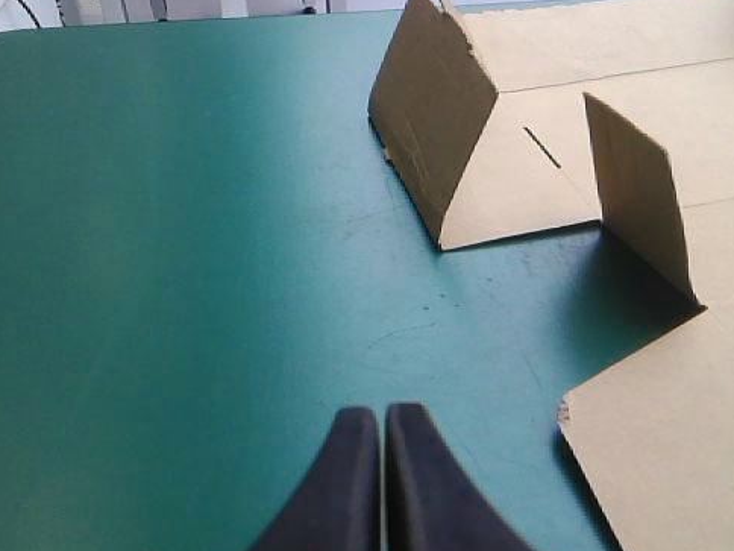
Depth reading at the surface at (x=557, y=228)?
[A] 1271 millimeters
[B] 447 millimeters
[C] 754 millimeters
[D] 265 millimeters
B
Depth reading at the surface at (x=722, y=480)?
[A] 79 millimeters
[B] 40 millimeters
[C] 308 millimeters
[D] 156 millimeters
C
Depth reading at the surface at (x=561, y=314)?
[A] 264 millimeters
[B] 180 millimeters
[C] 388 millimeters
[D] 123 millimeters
C
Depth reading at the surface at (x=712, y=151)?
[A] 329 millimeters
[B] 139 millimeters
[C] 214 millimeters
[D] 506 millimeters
D
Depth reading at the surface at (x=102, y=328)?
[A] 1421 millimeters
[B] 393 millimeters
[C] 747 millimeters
B
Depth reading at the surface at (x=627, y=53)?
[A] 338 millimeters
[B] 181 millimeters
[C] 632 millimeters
C
